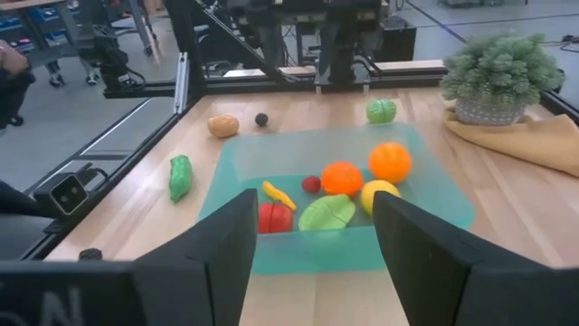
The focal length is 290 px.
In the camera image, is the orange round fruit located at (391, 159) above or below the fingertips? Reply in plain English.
In the camera image, the orange round fruit located at (391, 159) is above the fingertips.
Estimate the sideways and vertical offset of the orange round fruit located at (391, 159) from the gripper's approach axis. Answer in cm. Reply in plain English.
To line the gripper up with the orange round fruit located at (391, 159) in its own frame, it should move 11.7 cm right and 7.2 cm down.
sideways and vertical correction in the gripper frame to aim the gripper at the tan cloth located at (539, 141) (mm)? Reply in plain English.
To center the tan cloth located at (539, 141) on the tool axis, the gripper moves 336 mm right and 60 mm down.
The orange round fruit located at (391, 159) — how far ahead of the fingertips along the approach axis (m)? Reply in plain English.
Only counting the approach direction, the orange round fruit located at (391, 159) is forward of the fingertip plane by 0.248 m.
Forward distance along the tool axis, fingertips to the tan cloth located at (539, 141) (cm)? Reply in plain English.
Depth-wise, along the approach, the tan cloth located at (539, 141) lies in front of the fingers by 28.9 cm.
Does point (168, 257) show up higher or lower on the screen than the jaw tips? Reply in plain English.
Point (168, 257) is lower in the image.
